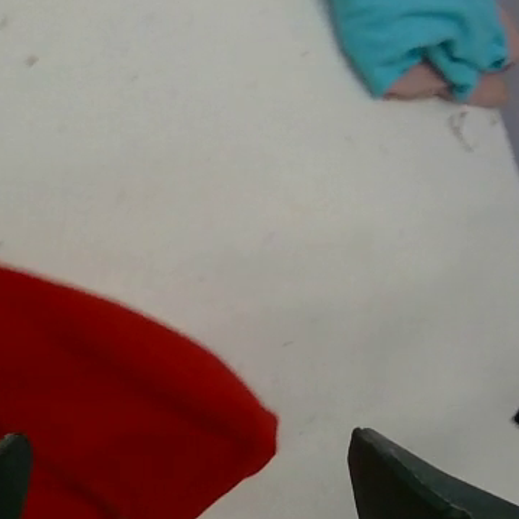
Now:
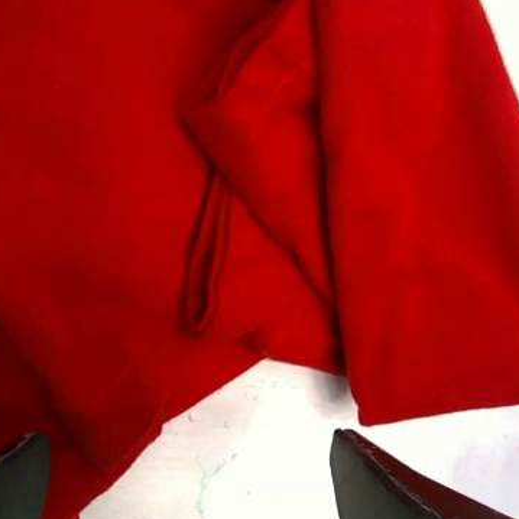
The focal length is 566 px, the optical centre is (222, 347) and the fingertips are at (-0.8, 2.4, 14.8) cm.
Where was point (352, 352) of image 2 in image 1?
[112, 507]
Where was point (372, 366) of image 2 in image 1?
[132, 508]
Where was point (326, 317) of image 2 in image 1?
[80, 497]
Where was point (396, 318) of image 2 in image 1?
[120, 475]
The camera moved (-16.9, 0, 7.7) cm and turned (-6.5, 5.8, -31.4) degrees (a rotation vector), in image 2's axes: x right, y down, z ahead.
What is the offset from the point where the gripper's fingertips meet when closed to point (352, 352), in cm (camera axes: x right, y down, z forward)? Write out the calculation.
Match in image 1: (112, 507)
Lens distortion: small
Without the rotation = (112, 507) rotated by (6.5, -5.8, 31.4) degrees = (5, 350)
Disparity in x = 5 - 352 = -347 px
Pixels from centre = 5 - 222 = -217 px
Depth = (focal length * move right - pixels from centre * move ahead) / disparity = (566 * (-16.9) - (-217) * 7.7) / (-347) = (-9565.4 - (-1670.9)) / (-347) = -7894.5 / (-347) = 22.8 cm
Right of the camera = (x - centre x) * depth / focal length = (352 - 222) * 22.8 / 566 = 5.2 cm
Down from the camera = (y - centre y) * depth / focal length = (352 - 347) * 22.8 / 566 = 0.2 cm
From the fingertips = (right, down, depth) - fingertips = (5.2, 0.2, 22.8) - (-0.8, 2.4, 14.8) = (6.0, -2.2, 8.0) cm
Would closing now pinch that exact spot? no
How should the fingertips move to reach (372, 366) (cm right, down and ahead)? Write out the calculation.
Match in image 1: (132, 508)
Lens distortion: small
Without the rotation = (132, 508) rotated by (6.5, -5.8, 31.4) degrees = (22, 361)
Disparity in x = 22 - 372 = -350 px
Pixels from centre = 22 - 222 = -200 px
Depth = (focal length * move right - pixels from centre * move ahead) / disparity = (566 * (-16.9) - (-200) * 7.7) / (-350) = (-9565.4 - (-1540)) / (-350) = -8025.4 / (-350) = 22.9 cm
Right of the camera = (x - centre x) * depth / focal length = (372 - 222) * 22.9 / 566 = 6.1 cm
Down from the camera = (y - centre y) * depth / focal length = (366 - 347) * 22.9 / 566 = 0.8 cm
From the fingertips = (right, down, depth) - fingertips = (6.1, 0.8, 22.9) - (-0.8, 2.4, 14.8) = (6.9, -1.6, 8.1) cm
Would closing now pinch that exact spot? no
